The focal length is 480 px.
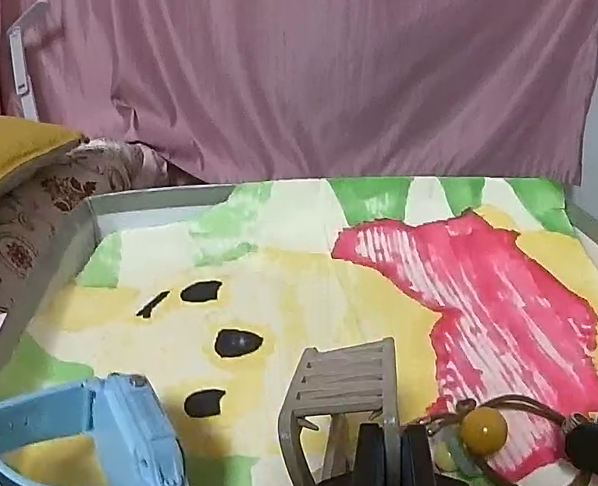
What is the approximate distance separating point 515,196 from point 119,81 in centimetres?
112.2

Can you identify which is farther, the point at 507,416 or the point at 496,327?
the point at 496,327

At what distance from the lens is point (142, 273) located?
266 mm

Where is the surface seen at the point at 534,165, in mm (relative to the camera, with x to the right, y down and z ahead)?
(669, -244, 1268)

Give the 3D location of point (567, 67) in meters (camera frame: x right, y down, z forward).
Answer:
(0.710, -0.520, 1.123)

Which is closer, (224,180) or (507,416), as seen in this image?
(507,416)

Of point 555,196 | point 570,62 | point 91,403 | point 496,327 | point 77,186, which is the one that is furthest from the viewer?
point 570,62

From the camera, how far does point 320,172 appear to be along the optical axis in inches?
50.97

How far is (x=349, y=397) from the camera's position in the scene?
0.122 meters

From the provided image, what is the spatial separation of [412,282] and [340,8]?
0.980 m

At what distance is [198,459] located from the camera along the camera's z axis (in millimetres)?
162

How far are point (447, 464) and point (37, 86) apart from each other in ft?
4.365

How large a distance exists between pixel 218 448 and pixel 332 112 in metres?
1.122

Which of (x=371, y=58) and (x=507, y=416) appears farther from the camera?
(x=371, y=58)

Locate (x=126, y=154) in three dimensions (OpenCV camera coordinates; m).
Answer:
(-0.359, -0.190, 0.939)

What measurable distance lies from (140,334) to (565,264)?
0.876 ft

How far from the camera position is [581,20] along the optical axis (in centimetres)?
104.7

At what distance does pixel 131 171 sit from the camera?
0.941 m

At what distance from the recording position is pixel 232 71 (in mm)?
1156

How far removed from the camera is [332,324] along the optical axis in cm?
23.4

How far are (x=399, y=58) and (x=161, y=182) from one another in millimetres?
651

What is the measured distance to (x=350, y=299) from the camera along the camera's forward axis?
0.827 ft

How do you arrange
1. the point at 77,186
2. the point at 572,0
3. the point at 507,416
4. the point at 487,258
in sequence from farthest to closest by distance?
the point at 572,0, the point at 77,186, the point at 487,258, the point at 507,416
